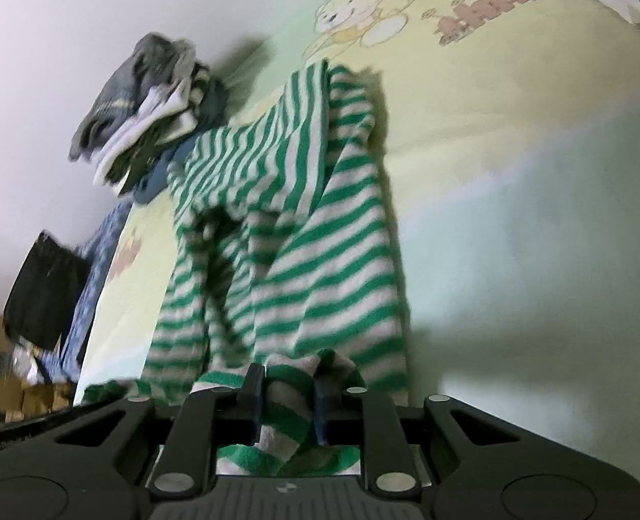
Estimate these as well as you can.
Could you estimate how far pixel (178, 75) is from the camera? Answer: roughly 473 mm
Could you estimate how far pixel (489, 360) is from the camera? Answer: roughly 153 mm
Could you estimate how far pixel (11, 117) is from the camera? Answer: roughly 634 mm
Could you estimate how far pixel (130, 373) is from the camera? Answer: roughly 368 mm
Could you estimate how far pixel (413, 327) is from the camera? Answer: roughly 187 mm
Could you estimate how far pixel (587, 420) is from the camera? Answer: roughly 112 mm
